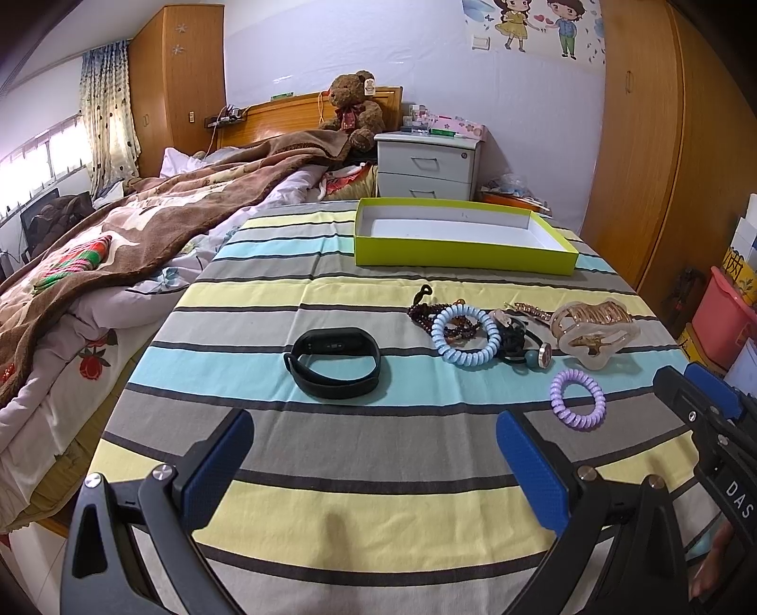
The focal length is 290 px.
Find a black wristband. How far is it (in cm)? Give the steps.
Pixel: (350, 340)
Edges: (286, 366), (380, 361)
Span in pixels = √((380 - 286)² + (366 - 361)²) = 94 px
Real span ≈ 6.6 cm
Distance from the camera = focal length · real span / span in pixels = 290 · 6.6 / 94 = 20.4 cm
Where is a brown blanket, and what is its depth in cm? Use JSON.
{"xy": [154, 223], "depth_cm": 59.7}
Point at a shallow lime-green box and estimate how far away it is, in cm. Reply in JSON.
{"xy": [469, 244], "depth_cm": 28.6}
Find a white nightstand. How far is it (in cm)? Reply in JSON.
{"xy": [416, 165], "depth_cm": 100.8}
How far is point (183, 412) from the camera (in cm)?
16.8
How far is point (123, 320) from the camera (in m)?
0.378
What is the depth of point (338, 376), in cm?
19.8
